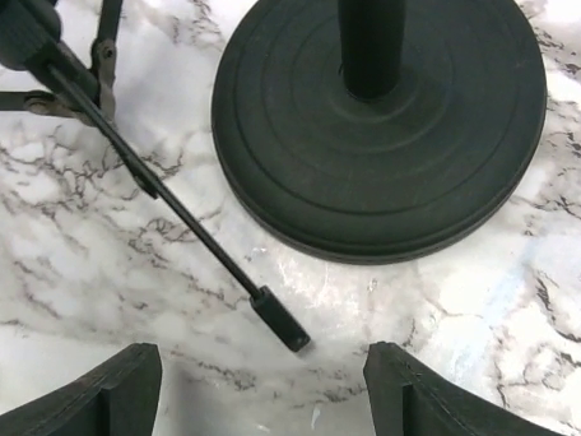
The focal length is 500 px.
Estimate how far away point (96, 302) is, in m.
0.178
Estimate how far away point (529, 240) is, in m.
0.158
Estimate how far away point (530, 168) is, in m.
0.162
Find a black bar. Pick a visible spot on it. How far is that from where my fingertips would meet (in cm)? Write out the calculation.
Where the fingertips would meet: pixel (263, 357), depth ≈ 14.9 cm
Black bar: pixel (372, 7), depth ≈ 11.4 cm
Forward = object depth - fingertip depth = 11.4 - 14.9 = -3.5 cm
Right of the fingertips ≈ 2.6 cm
Down from the fingertips ≈ -8.5 cm
Distance = √(forward² + right² + down²) = √((-3.5)² + 2.6² + (-8.5)²) = 9.6 cm
